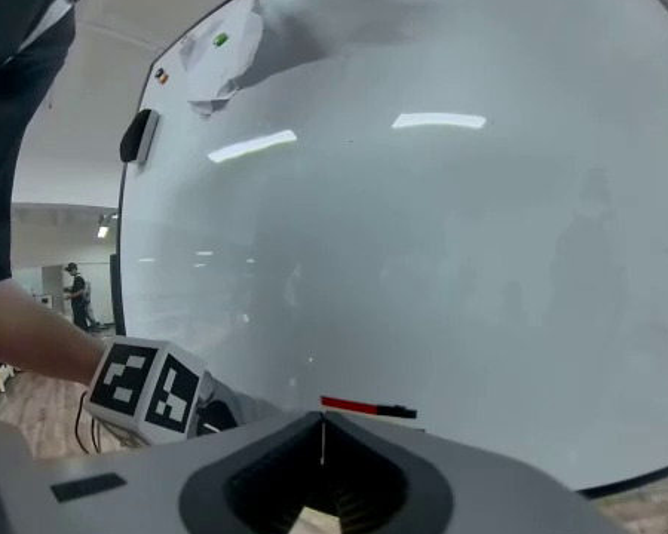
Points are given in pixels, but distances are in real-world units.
The Euclidean distance from pixel column 358, row 282 to pixel column 469, row 359 measures 11.5 cm.
The Euclidean distance from pixel column 284, row 267 to pixel column 392, row 264 measures 10.7 cm.
The Euclidean distance from pixel column 293, row 310 to pixel column 156, row 200 measures 33.1 cm.
The scene depth at pixel column 389, row 399 is 17.9 cm.
Relative to the camera, pixel column 469, row 359 sits at a depth of 15.9 cm.
The camera is separated from pixel column 293, row 310 by 21.8 cm.
